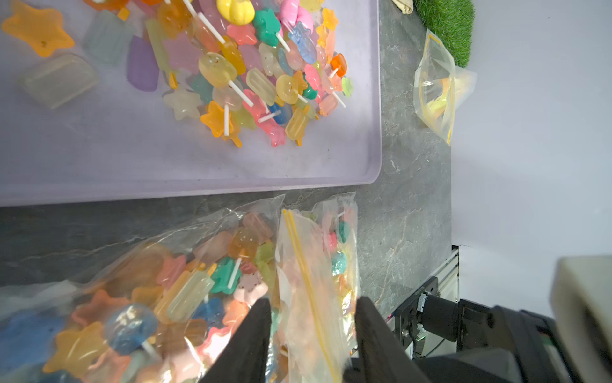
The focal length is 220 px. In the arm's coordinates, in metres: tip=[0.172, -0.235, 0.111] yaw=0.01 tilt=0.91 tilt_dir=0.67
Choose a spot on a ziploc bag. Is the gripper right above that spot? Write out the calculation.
Ziploc bag: pixel (147, 325)
Going straight down, the gripper lands at: (228, 269)
Offset right in the picture ~ -0.045 m
Offset up in the picture ~ -0.018 m
Picture right, in the arm's axes = (cos(yaw), sin(yaw)) = (cos(0.01), sin(0.01)) = (1.000, 0.010)
Picture up, in the arm's axes = (-sin(yaw), cos(yaw)) = (-0.010, 1.000)
Move = offset right * picture right + offset up * picture up = -0.045 * (1.000, 0.010) + (-0.018) * (-0.010, 1.000) = (-0.045, -0.018) m
New position = tip + move = (0.172, -0.235) + (-0.045, -0.018) = (0.127, -0.253) m
Distance to move = sqrt((-0.045)**2 + (-0.018)**2) = 0.048 m
Lined up (within 0.02 m)? 0.048 >= 0.02, so no
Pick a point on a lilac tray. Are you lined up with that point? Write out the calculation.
Lilac tray: pixel (105, 148)
Going straight down, the gripper lands at: (228, 269)
Offset right in the picture ~ -0.063 m
Offset up in the picture ~ 0.073 m
Picture right, in the arm's axes = (cos(yaw), sin(yaw)) = (cos(0.01), sin(0.01)) = (1.000, 0.010)
Picture up, in the arm's axes = (-sin(yaw), cos(yaw)) = (-0.010, 1.000)
Move = offset right * picture right + offset up * picture up = -0.063 * (1.000, 0.010) + 0.073 * (-0.010, 1.000) = (-0.064, 0.072) m
New position = tip + move = (0.172, -0.235) + (-0.064, 0.072) = (0.108, -0.163) m
Distance to move = sqrt((-0.064)**2 + 0.072**2) = 0.096 m
Lined up (within 0.02 m)? 0.096 >= 0.02, so no
